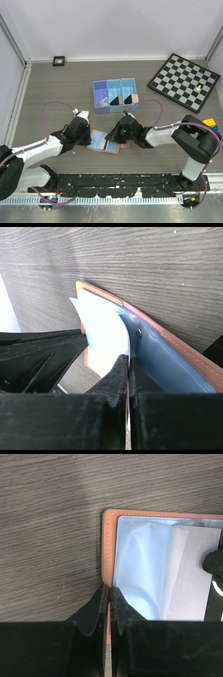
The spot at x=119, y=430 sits 5.6 cm from the camera.
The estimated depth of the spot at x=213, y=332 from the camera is 9.8 cm.
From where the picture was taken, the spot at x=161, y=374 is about 12.4 cm away.
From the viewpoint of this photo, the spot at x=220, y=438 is 2.9 cm away.
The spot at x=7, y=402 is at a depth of 3.6 cm.
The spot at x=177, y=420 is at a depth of 3.1 cm.
